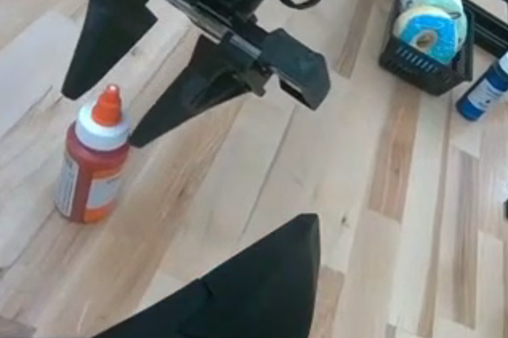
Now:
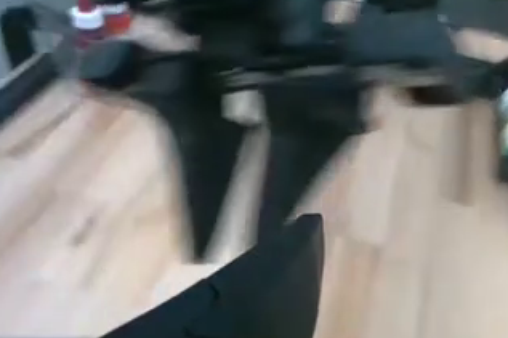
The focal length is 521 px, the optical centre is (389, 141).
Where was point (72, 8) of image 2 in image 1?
out of view
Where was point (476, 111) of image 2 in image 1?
[377, 0]
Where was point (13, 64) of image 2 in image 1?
out of view
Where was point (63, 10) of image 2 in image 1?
out of view
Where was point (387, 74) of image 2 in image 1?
moved
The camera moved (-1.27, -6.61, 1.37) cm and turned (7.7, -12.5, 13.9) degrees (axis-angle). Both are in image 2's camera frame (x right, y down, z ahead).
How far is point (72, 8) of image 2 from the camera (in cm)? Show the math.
Same point in image 1: out of view, so can't triangulate
Depth ≈ 52.8 cm
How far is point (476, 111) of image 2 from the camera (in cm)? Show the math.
Same point in image 1: (377, 0)
Lens distortion: small
Corrected for the turn = (377, 0) rotated by (-7.7, 12.5, -13.9) degrees = (465, 64)
Disparity in y = 64 − 111 = -47 px
Pixels from centre = 64 − 141 = -77 px
Depth = (focal length × move down − pixels from centre × move ahead) / disparity = (521 × (-6.61) − (-77) × 1.37) / (-47) = (-3443.81 − (-105.49)) / (-47) = -3338.32 / (-47) = 71.0 cm
